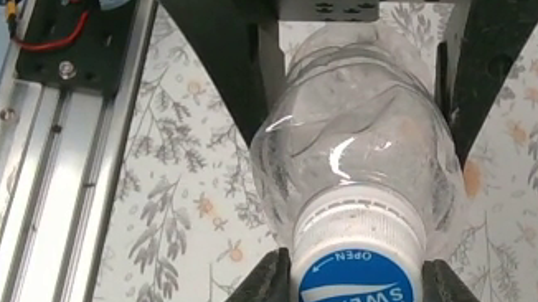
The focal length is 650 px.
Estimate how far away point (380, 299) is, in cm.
13.6
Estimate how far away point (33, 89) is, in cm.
46.7
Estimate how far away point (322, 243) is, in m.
0.134
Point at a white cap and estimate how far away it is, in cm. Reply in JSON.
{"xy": [358, 236], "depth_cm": 13.4}
